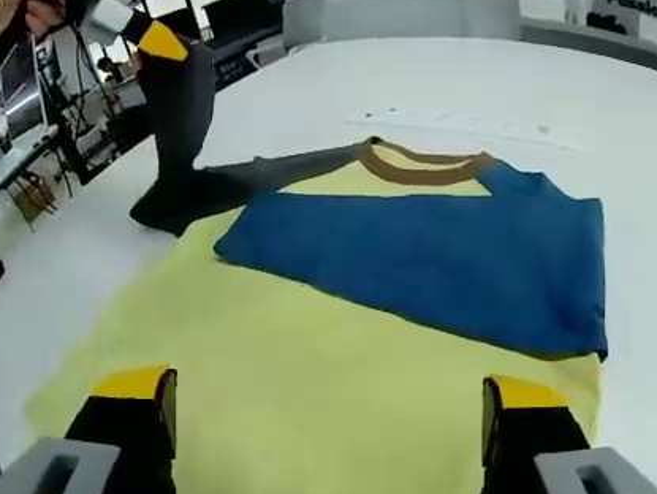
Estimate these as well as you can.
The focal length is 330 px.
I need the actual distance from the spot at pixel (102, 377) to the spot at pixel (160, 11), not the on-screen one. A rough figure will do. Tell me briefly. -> I'd say 506 cm.
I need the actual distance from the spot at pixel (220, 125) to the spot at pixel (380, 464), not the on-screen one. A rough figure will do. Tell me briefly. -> I'd say 55 cm.
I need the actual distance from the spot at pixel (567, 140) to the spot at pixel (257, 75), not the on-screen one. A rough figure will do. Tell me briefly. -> I'd say 76 cm.
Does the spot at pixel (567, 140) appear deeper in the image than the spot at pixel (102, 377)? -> yes
